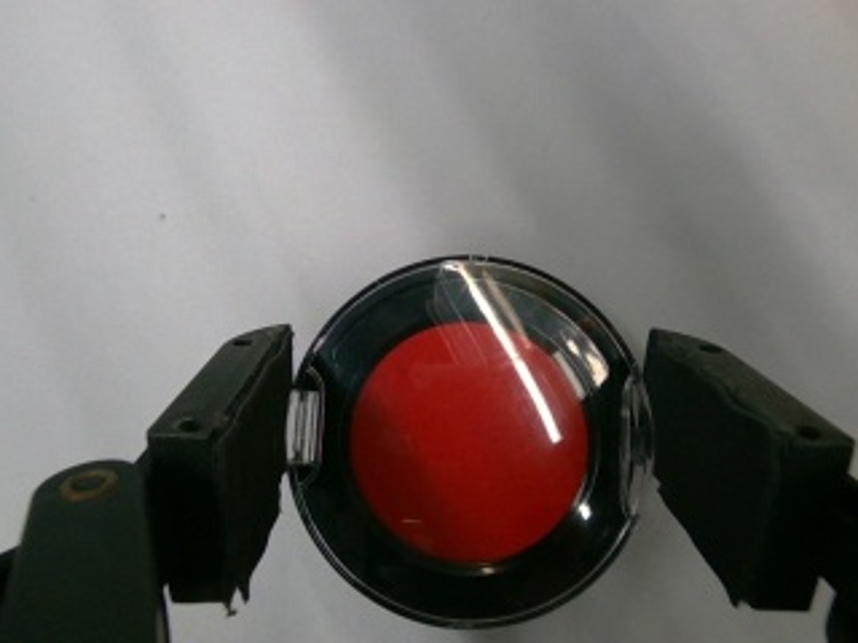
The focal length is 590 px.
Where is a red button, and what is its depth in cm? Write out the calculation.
Position in the image: (467, 421)
Endpoints: (384, 357), (553, 526)
Size in the image = √((553 - 384)² + (526 - 357)²) = 239 px
Physical size ≈ 3.3 cm
Distance from the camera = focal length · physical size / size in the image = 590 · 3.3 / 239 = 8.1 cm
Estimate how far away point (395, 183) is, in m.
0.140
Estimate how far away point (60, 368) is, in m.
0.139
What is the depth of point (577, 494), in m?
0.081
